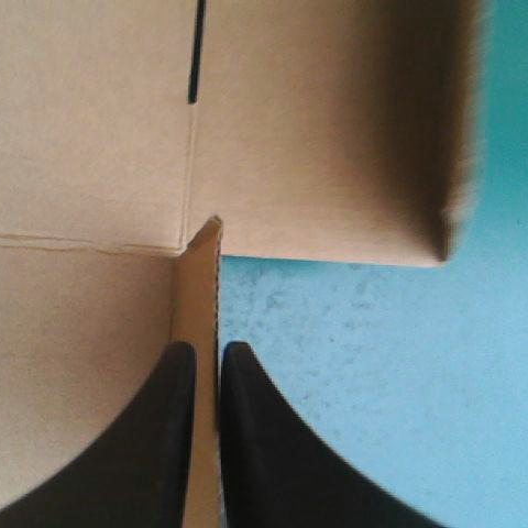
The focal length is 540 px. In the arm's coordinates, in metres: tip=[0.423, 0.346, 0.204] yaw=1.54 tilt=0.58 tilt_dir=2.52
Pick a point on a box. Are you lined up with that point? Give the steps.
Box: pixel (47, 151)
Spot straight below the gripper: (114, 342)
Error right in the image ~ -0.029 m
Error up in the image ~ 0.075 m
Image right, in the arm's axes = (cos(yaw), sin(yaw)) = (cos(1.54), sin(1.54)) = (0.031, 1.000)
Image up, in the arm's axes = (-sin(yaw), cos(yaw)) = (-1.000, 0.031)
Move = error right * image right + error up * image up = -0.029 * (0.031, 1.000) + 0.075 * (-1.000, 0.031) = (-0.076, -0.027) m
New position = tip + move = (0.423, 0.346) + (-0.076, -0.027) = (0.347, 0.319) m
Distance to move = sqrt((-0.076)**2 + (-0.027)**2) = 0.081 m
Lined up (within 0.02 m)? 0.081 >= 0.02, so no
